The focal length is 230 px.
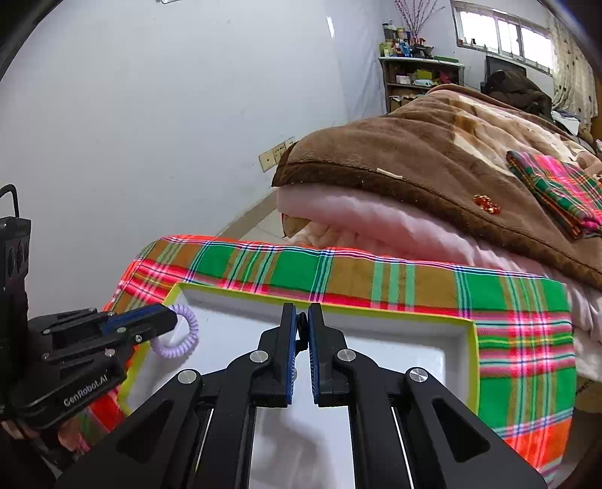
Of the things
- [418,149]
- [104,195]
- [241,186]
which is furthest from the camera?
[241,186]

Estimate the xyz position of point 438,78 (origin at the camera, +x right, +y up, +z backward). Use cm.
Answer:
(121.4, 151.5, -129.8)

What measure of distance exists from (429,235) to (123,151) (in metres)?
0.888

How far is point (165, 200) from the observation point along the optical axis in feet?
2.529

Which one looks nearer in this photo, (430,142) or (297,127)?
(430,142)

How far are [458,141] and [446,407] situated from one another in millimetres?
532

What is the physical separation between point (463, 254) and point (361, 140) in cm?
25.0

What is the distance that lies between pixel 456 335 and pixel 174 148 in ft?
3.080

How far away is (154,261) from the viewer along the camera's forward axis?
1.014 ft

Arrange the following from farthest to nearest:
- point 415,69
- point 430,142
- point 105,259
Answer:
point 415,69
point 105,259
point 430,142

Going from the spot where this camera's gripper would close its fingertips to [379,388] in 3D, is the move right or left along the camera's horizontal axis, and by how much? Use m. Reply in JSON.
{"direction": "right", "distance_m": 0.022}

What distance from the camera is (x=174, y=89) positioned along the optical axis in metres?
0.596

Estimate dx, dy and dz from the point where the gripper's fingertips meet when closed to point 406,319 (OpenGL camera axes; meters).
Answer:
(0.077, -0.012, -0.022)

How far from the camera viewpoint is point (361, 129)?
1.284 feet

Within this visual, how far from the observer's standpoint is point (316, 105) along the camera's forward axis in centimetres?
115.4

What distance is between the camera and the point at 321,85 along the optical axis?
1.110 metres

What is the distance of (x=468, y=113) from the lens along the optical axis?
52.2 cm

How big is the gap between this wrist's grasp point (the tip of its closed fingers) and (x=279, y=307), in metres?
0.065

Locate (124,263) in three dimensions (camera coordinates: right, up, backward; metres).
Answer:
(-0.679, -0.040, -0.715)

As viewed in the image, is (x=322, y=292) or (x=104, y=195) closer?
(x=322, y=292)

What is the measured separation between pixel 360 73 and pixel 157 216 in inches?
64.94

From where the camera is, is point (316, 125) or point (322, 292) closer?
point (322, 292)

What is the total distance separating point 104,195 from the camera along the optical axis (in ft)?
1.863

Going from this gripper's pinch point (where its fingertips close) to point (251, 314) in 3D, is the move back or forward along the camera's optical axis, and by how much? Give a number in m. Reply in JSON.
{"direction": "forward", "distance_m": 0.083}

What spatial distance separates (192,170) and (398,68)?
6.453 ft

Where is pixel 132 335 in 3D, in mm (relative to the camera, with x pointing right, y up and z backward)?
(-109, -54, -115)

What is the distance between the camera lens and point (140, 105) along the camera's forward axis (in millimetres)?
536
